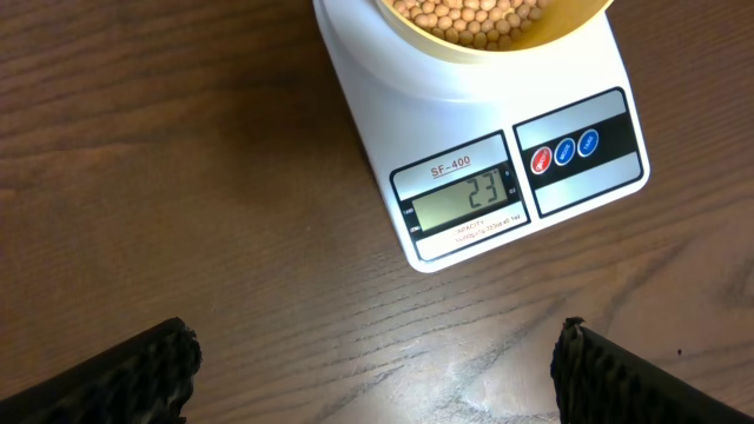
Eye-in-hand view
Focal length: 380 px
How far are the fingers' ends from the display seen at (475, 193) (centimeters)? Distance is 13.6cm.
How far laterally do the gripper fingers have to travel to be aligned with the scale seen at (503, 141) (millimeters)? For the scale seen at (503, 141): 68mm right.
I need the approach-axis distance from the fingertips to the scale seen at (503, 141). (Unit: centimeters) The scale seen at (503, 141): 13.5cm.
